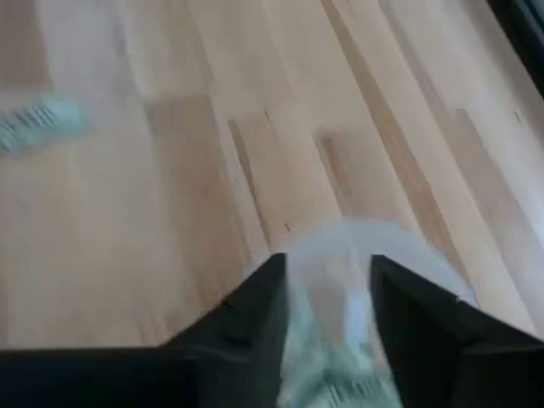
<question>how about the pale green packet at (331, 377), up or down from the tool axis in the gripper cam? Tell me briefly.</question>
<answer>Down in the wrist-cam view.</answer>
<question>Tool tip moves 5 centimetres along its heading. Still short of the pale green packet at (331, 377) afterwards? (yes/no)</question>
<answer>no</answer>
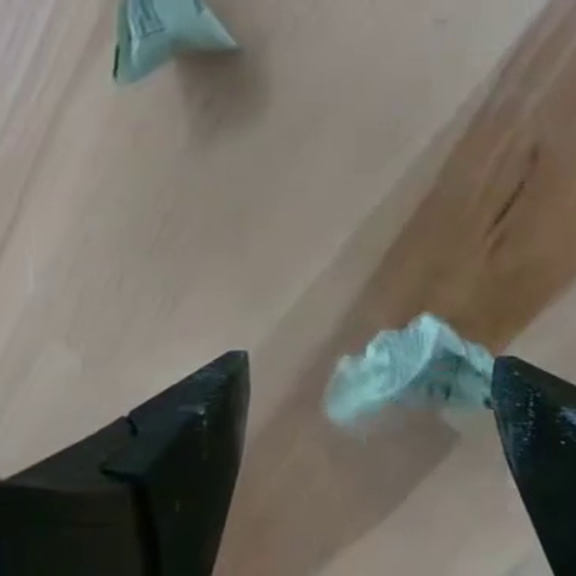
<question>how about the pale green packet at (165, 26), up or down from the tool axis in the gripper cam? Tell me briefly.</question>
<answer>Up in the wrist-cam view.</answer>
<question>Tool tip moves 2.6 centimetres along its heading. Still short of the pale green packet at (165, 26) afterwards? (yes/no)</question>
<answer>no</answer>
